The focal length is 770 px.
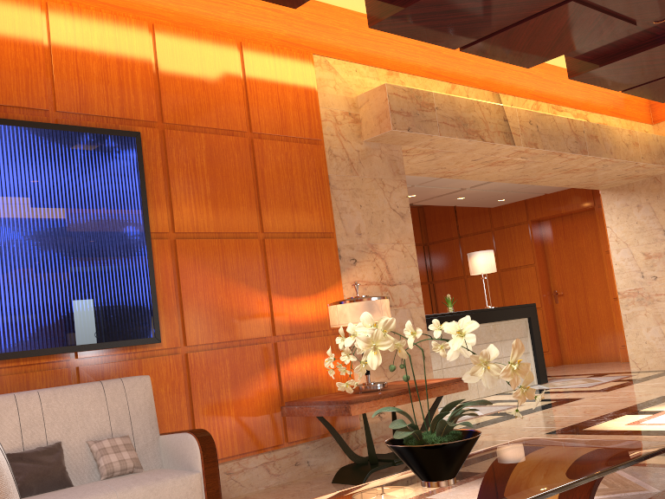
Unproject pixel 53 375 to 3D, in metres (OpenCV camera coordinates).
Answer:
(-1.70, 0.77, 4.60)

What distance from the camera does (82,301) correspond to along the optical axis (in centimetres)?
475

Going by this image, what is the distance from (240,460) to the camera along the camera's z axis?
5476mm

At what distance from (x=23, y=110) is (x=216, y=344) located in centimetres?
204

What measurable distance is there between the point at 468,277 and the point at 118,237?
11088 millimetres

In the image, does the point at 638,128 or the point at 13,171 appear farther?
the point at 638,128

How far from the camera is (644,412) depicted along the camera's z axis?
7130mm

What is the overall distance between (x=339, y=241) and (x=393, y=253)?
666 mm

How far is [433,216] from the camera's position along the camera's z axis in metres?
15.9

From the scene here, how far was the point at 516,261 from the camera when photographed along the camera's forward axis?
570 inches

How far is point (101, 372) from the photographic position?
482cm

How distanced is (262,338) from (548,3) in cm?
329

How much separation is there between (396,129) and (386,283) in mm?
1358

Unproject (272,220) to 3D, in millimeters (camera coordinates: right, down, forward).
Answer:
(-473, -227, 5997)

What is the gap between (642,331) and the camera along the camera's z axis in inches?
450

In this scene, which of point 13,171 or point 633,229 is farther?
point 633,229

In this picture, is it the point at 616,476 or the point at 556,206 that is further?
the point at 556,206

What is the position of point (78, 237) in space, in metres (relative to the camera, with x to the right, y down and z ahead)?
(-1.61, -0.07, 4.80)

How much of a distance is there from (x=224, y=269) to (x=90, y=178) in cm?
120

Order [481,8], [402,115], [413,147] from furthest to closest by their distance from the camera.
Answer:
[413,147] → [402,115] → [481,8]

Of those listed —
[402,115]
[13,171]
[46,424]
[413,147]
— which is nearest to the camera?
[46,424]

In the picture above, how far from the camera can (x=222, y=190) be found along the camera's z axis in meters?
5.71

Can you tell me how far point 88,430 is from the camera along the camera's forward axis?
172 inches
